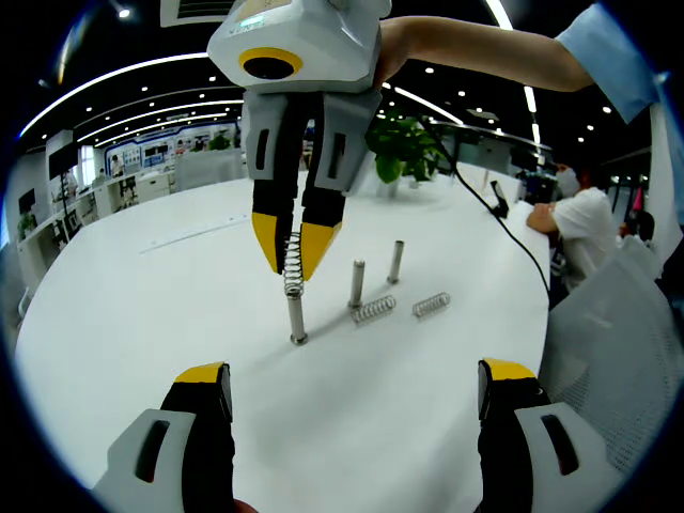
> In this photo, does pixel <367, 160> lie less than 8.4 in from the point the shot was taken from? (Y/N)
Y
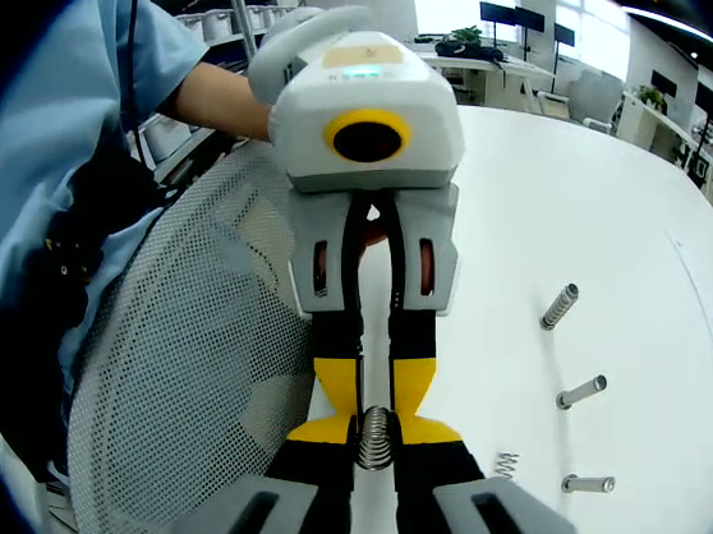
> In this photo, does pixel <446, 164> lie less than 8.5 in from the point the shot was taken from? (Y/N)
Y
